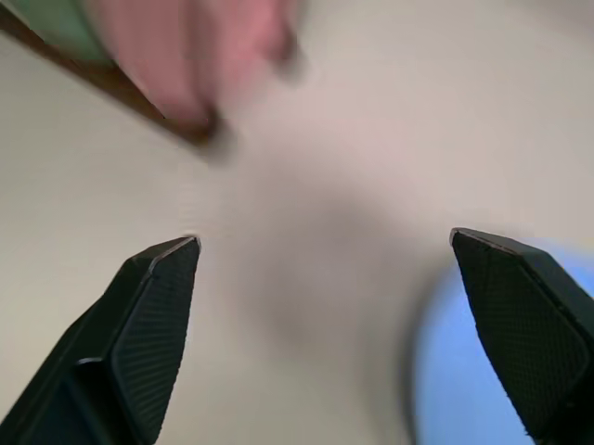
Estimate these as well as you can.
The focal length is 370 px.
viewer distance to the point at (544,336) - 6.6 cm
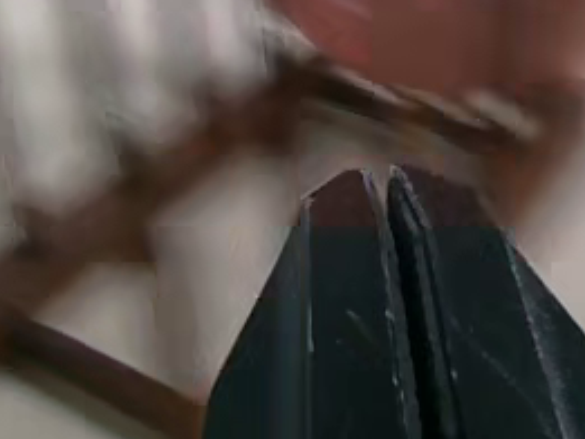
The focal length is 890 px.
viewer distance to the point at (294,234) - 8.1 cm
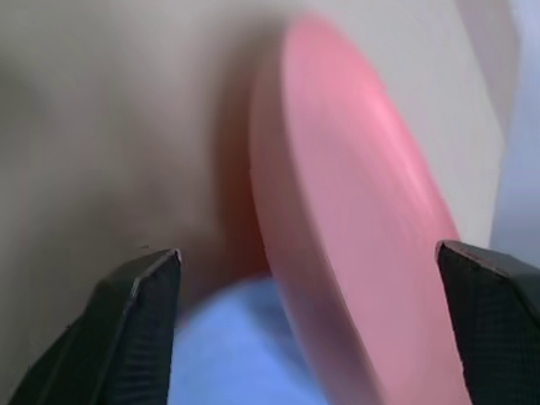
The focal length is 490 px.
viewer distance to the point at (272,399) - 16.9 cm
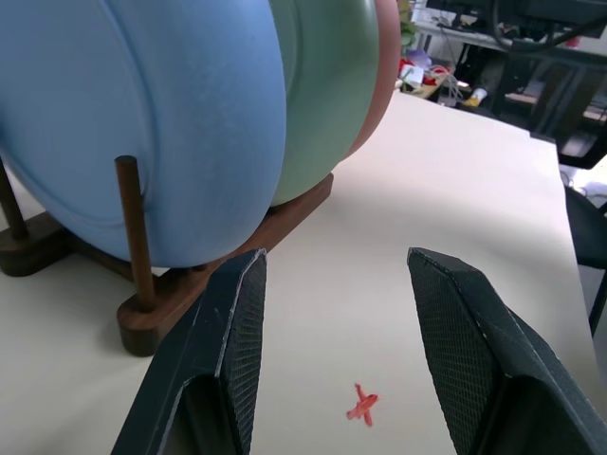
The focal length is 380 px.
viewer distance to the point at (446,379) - 7.8 cm
